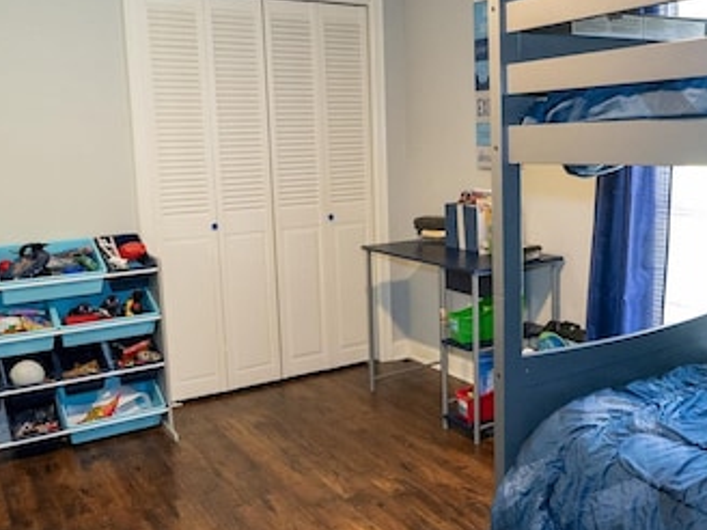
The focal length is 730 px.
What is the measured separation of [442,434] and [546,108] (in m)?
1.94

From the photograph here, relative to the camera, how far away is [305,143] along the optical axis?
409 cm

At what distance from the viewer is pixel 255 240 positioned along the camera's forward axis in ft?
13.2

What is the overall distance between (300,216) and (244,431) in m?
1.24

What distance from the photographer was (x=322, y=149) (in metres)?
4.14

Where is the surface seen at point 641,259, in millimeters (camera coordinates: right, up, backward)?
(1146, 22, -2796)

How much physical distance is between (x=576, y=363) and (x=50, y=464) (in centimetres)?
239

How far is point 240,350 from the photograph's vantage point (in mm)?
4069

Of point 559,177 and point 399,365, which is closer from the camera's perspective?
point 559,177

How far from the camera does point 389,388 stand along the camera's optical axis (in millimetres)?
4038

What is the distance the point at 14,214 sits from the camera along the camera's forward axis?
3442mm

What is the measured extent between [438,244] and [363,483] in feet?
4.60

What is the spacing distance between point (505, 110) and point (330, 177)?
7.89 feet

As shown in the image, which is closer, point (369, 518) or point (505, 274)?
point (505, 274)

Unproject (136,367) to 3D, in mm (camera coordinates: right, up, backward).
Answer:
(-966, -459, -3415)

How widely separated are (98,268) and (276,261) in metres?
1.02

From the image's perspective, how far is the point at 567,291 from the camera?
10.9 ft

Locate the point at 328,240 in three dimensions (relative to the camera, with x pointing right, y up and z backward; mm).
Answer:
(-133, 147, -4241)

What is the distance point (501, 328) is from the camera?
75.5 inches

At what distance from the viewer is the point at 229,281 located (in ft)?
13.1

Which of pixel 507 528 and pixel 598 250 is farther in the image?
pixel 598 250

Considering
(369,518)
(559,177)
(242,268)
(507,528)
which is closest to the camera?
(507,528)

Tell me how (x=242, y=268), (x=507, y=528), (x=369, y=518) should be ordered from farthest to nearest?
(x=242, y=268) > (x=369, y=518) > (x=507, y=528)
